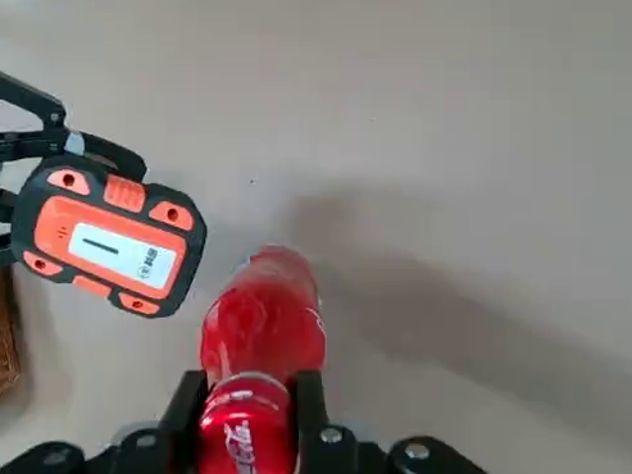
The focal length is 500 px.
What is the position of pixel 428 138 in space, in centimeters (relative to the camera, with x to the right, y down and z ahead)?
(9.2, -8.1, 41.3)

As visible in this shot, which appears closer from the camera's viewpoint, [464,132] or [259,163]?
[464,132]

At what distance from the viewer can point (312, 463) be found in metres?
0.10

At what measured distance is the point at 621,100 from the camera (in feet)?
1.13

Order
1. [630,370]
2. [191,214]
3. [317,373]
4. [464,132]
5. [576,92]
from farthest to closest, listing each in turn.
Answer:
1. [464,132]
2. [576,92]
3. [630,370]
4. [191,214]
5. [317,373]

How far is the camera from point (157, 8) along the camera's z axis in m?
0.62

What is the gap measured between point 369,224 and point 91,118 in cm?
45.9

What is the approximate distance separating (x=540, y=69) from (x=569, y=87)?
25 mm

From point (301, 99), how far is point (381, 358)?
0.829 ft

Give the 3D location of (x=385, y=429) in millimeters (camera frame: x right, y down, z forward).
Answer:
(55, 155, 410)

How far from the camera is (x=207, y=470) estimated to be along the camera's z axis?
12.5 cm

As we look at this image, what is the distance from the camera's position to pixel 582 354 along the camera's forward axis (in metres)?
0.34

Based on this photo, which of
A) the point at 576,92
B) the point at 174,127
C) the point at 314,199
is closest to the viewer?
the point at 576,92

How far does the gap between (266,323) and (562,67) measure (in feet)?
1.03

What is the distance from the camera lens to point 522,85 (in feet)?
1.24

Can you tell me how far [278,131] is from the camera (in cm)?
49.4

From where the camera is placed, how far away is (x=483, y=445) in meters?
0.37

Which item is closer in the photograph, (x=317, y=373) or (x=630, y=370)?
(x=317, y=373)

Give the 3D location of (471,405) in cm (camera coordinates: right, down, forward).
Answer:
(11.3, 12.4, 37.7)

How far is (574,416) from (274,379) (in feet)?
0.93

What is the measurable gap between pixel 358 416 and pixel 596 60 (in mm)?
325

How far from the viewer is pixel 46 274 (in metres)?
0.26

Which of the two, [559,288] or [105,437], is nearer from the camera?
[559,288]
